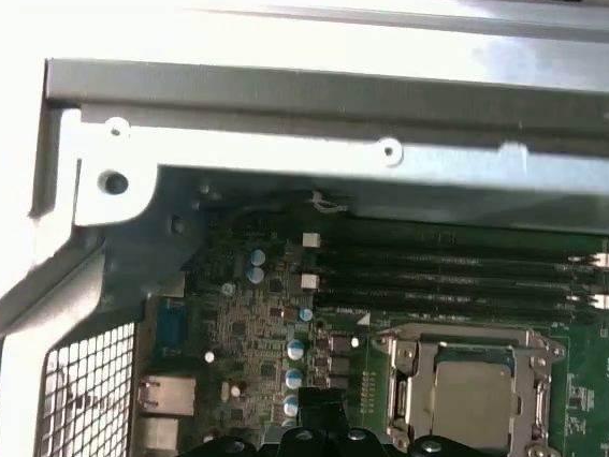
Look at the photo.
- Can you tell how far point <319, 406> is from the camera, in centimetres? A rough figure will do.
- About 14 centimetres.
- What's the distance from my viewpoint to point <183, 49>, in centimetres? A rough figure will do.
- I'd say 25 centimetres.
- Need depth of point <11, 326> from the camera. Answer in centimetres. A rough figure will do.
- The camera is 9 centimetres from point <11, 326>.
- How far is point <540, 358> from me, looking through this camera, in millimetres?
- I'd say 220 millimetres.
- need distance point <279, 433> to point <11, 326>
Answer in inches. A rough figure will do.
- Around 3 inches.
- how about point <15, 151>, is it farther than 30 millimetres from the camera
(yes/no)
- Yes
